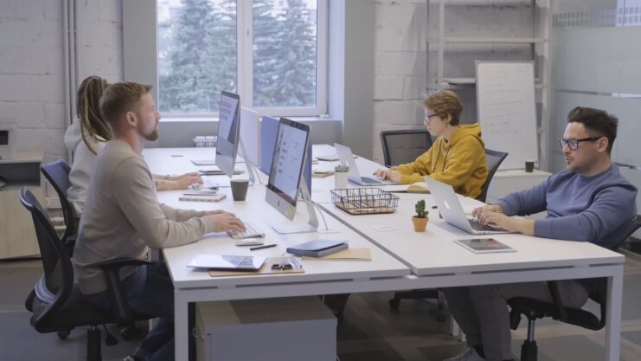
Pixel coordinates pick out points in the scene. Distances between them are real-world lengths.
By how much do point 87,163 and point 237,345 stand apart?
161 cm

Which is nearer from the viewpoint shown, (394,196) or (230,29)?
(394,196)

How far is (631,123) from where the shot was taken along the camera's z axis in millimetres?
5340

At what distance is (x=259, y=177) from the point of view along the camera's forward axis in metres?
4.32

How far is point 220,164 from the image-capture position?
4230 millimetres

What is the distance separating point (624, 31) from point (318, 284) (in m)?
3.78

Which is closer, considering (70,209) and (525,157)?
(70,209)

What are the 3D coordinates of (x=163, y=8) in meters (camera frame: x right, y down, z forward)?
(-1.15, -1.26, 6.00)

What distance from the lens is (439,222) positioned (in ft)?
10.4

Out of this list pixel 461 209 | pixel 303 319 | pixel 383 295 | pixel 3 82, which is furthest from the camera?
pixel 3 82

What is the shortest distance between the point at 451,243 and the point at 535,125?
361 centimetres

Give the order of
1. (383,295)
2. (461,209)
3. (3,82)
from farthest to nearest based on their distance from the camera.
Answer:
1. (3,82)
2. (383,295)
3. (461,209)

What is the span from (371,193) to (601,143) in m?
1.10

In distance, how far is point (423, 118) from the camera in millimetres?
6234

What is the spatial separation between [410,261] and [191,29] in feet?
13.1

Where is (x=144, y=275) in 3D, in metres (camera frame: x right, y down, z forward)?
(-0.61, 0.33, 2.86)

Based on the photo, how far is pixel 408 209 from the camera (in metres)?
3.47

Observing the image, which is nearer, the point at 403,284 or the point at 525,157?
the point at 403,284

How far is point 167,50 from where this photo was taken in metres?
6.07

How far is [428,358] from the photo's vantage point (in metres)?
3.55

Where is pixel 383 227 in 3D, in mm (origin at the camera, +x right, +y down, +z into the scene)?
(238, 176, 3082)

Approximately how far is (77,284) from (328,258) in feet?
2.98

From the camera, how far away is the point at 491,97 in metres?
6.05
